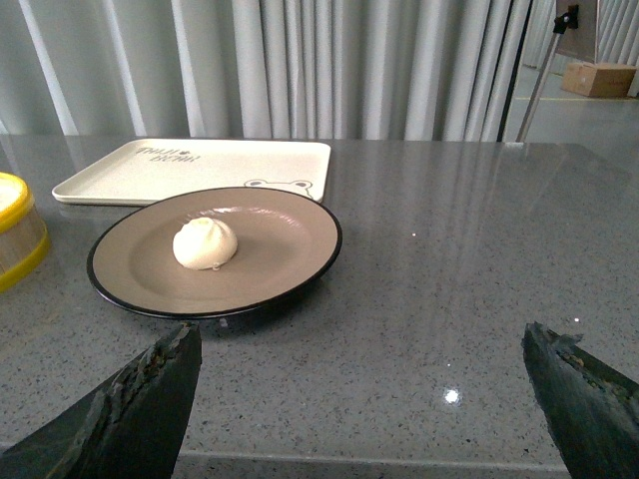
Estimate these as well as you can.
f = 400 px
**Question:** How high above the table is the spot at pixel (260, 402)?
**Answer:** Its height is 0.000m.

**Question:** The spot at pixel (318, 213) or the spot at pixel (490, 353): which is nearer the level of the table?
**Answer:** The spot at pixel (490, 353) is lower.

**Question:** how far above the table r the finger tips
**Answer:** The tips are 0.156m up.

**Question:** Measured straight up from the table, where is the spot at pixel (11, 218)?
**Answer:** Its height is 0.060m.

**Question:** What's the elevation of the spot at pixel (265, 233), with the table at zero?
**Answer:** It's 0.026m up.

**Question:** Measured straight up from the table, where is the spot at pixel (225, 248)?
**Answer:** It's 0.040m up.

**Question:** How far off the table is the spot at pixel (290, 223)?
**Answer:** Its height is 0.034m.

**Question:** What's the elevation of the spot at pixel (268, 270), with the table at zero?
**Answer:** It's 0.022m up.

